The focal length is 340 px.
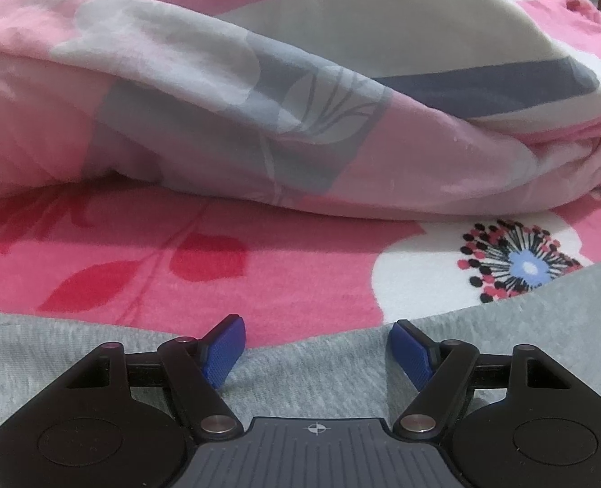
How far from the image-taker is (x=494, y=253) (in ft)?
0.765

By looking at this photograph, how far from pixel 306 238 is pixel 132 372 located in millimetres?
157

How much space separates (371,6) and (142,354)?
18.4 cm

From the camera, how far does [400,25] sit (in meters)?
0.146

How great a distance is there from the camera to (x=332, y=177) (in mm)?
198

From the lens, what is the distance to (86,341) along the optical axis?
4.47 inches

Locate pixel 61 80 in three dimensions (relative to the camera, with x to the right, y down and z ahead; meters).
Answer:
(-0.136, -0.091, 0.138)

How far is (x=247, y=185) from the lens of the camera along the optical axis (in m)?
0.208

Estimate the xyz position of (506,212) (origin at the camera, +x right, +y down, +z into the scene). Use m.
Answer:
(0.176, -0.028, 0.251)

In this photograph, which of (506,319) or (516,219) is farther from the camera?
(516,219)

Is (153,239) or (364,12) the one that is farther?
(153,239)

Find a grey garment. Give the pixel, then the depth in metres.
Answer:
(542, 337), 0.152 metres

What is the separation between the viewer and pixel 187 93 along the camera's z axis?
15.1cm

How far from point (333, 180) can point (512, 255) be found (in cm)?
16.0

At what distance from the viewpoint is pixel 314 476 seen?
49 mm

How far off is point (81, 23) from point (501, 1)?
23.6 cm

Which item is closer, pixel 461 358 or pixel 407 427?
pixel 407 427

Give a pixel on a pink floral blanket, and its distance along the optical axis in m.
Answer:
(271, 275), 0.196 m

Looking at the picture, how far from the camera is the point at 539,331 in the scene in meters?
0.156
